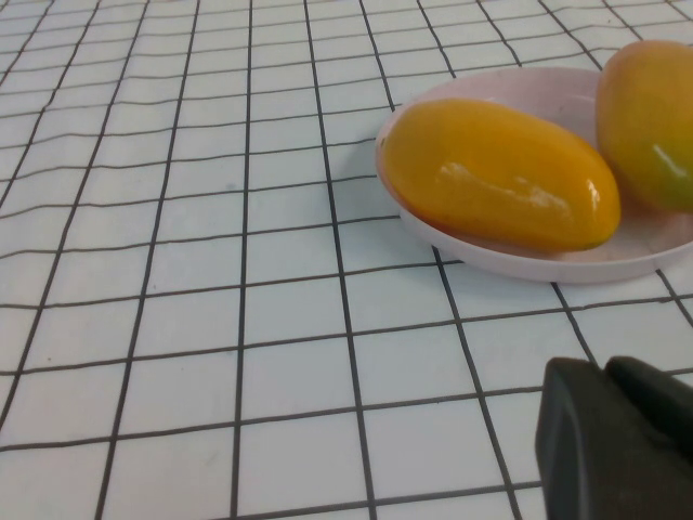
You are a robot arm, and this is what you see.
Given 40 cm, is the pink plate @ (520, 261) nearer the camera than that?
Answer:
Yes.
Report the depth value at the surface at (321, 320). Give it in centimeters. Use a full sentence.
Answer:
The distance between the lens and the surface at (321, 320) is 29.4 cm.
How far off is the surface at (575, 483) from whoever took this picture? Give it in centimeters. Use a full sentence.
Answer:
The camera is separated from the surface at (575, 483) by 7.7 cm.
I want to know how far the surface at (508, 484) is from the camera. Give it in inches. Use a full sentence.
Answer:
In this image, the depth of the surface at (508, 484) is roughly 9.0 in.
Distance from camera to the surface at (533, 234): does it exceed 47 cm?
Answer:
No.
